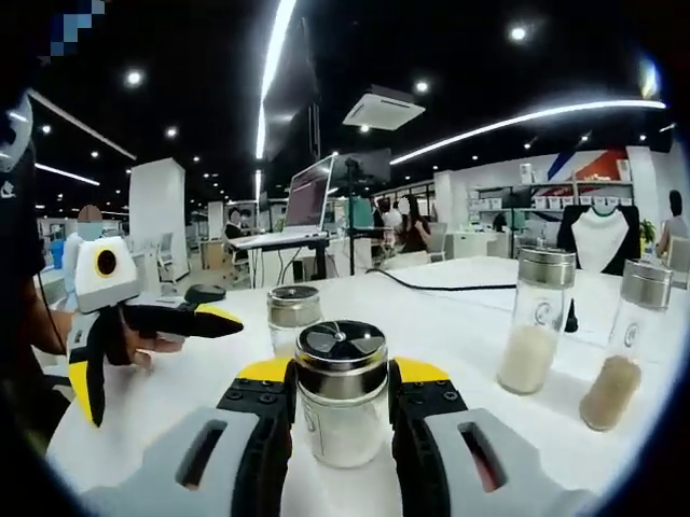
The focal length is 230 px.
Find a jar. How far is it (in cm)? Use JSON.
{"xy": [293, 304], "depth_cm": 16.5}
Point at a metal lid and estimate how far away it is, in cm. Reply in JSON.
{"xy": [341, 358], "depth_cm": 8.9}
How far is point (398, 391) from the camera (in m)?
0.076
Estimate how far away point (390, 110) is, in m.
2.563
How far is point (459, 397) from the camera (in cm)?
6.3
